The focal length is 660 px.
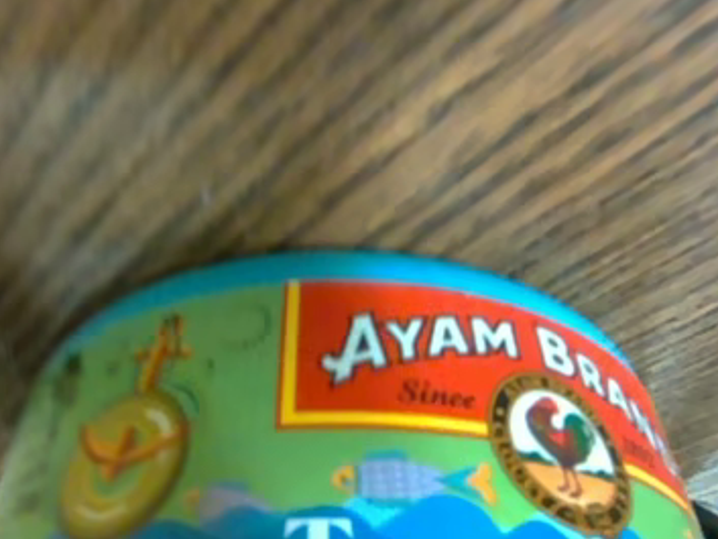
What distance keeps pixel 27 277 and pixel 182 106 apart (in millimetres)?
25

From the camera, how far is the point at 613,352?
0.067 meters

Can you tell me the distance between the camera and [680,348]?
7.0cm

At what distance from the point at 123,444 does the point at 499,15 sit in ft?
0.137

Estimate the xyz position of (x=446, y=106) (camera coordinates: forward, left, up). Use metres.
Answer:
(0.049, -0.006, 0.012)

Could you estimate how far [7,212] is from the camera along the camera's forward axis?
54mm

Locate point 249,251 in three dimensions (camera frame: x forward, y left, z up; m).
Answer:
(0.058, 0.010, 0.002)

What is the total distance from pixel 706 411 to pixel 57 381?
7.2cm

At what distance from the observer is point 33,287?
6.1 cm

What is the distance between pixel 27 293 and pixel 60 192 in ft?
0.047

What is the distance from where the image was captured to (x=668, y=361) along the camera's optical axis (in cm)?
7.2

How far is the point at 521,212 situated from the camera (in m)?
0.056

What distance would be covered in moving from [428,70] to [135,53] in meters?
0.020

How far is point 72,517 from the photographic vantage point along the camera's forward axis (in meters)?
0.049

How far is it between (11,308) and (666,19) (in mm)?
61

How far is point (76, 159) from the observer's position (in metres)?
0.051

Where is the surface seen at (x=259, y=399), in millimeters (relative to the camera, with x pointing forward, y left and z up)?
(50, 8, -10)

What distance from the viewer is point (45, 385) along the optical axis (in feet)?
0.207

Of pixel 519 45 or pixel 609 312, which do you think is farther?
pixel 609 312
